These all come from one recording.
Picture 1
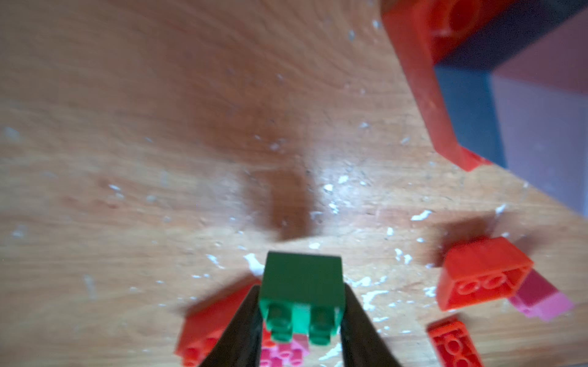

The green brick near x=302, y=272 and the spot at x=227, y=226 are 1.8 inches apart.
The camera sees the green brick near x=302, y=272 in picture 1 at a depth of 3.4 inches.
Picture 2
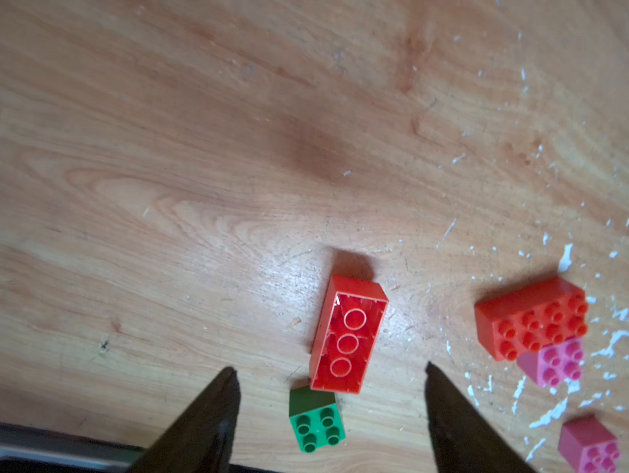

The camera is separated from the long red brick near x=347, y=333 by 6.0 inches.
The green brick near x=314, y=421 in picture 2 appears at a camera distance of 6.9 inches.
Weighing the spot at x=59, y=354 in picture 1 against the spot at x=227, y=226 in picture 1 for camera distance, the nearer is the spot at x=227, y=226 in picture 1.
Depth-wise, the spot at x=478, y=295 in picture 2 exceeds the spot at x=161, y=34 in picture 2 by 2.2 inches.
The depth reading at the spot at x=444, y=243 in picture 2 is 6.5 inches.
